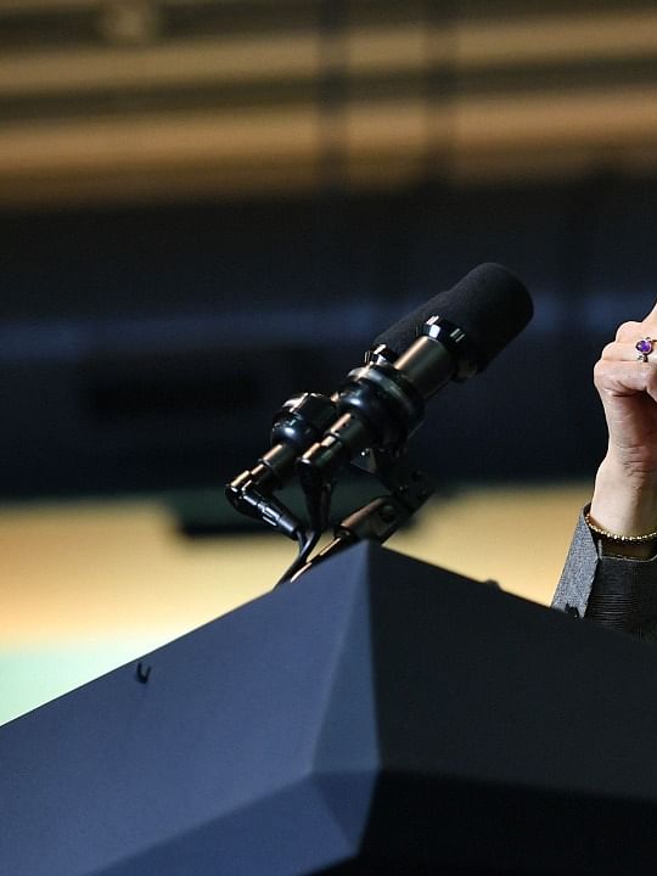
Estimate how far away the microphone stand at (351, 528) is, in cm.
732.8
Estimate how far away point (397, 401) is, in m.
7.329
